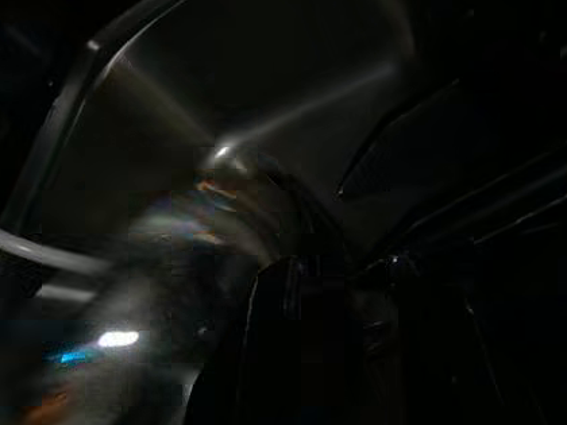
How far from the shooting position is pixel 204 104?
2.006 feet

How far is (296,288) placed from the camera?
0.10 meters

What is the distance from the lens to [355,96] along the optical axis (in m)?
0.58

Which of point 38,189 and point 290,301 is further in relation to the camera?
point 38,189

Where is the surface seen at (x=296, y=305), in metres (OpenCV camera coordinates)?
(0.002, 0.016, 0.092)

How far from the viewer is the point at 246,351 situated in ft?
0.26

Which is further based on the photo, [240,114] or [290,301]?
[240,114]

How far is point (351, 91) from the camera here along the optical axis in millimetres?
587

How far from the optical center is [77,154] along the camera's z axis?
1.704 feet

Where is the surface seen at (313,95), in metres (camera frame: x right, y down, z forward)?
(0.033, -0.131, 0.603)

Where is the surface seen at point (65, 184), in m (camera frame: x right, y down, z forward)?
(-0.197, -0.026, 0.498)

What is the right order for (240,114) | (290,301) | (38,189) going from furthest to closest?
(240,114) > (38,189) > (290,301)

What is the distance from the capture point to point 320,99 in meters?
0.60

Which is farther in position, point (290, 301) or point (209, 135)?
point (209, 135)

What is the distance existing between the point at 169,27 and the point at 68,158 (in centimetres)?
16.9

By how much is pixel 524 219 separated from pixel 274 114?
52.8 centimetres

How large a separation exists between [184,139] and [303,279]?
536 millimetres

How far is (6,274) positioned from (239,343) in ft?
1.34

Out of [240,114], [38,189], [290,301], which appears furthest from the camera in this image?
[240,114]

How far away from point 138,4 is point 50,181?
215 mm

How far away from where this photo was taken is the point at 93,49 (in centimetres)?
59.0

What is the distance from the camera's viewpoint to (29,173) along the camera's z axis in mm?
493

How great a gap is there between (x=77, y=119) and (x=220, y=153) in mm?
167
